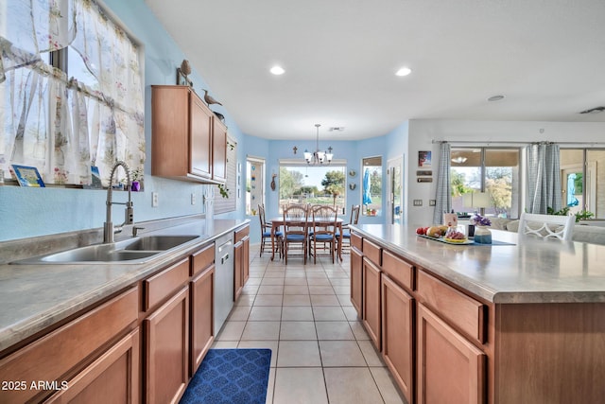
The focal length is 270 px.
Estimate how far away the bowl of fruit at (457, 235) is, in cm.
149.5
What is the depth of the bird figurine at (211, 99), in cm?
272.7
